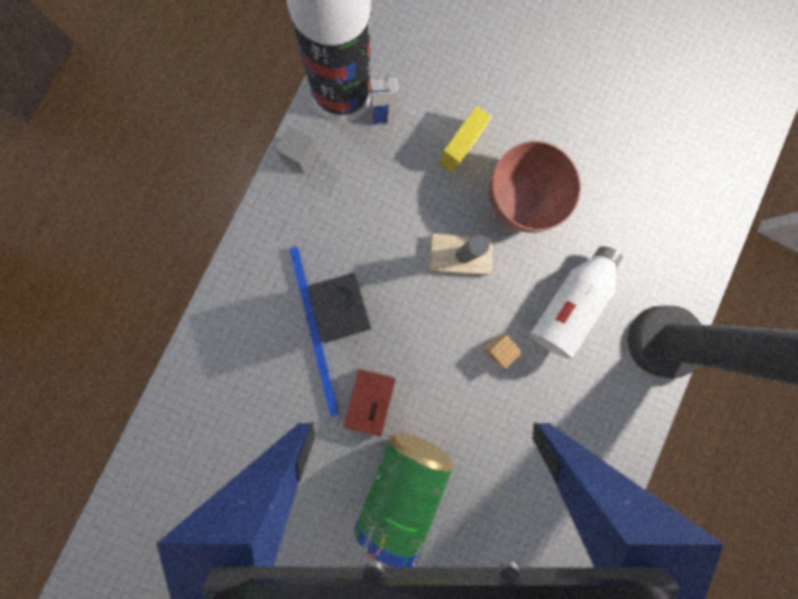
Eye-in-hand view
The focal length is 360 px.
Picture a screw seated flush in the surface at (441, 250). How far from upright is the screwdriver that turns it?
roughly 0 deg
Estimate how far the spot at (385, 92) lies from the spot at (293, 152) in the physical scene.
roughly 11.7 centimeters
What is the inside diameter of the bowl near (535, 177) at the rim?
roughly 9.8 centimeters
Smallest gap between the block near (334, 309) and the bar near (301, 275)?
roughly 0.9 centimeters
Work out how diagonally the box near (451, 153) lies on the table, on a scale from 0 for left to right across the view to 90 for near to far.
roughly 55 deg
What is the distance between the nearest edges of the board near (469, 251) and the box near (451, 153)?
roughly 7.9 centimeters
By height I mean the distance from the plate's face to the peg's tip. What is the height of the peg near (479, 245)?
roughly 5.8 centimeters
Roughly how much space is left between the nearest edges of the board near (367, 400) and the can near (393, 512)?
roughly 1.1 centimeters
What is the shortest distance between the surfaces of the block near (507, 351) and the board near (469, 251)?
roughly 7.3 centimeters
